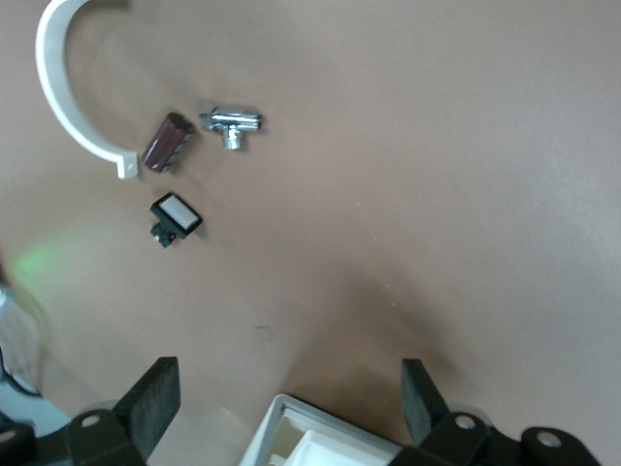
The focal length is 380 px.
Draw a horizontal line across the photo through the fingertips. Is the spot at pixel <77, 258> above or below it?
above
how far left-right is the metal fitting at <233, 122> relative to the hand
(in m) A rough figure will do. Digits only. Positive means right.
-0.07
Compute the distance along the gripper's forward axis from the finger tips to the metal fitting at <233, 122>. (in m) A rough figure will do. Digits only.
0.21
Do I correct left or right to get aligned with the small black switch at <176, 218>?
left
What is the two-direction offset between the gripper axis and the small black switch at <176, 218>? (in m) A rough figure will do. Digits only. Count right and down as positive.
[-0.14, -0.06]
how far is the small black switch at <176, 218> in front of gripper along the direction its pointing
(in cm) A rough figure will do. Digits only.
26
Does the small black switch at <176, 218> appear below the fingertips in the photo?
no
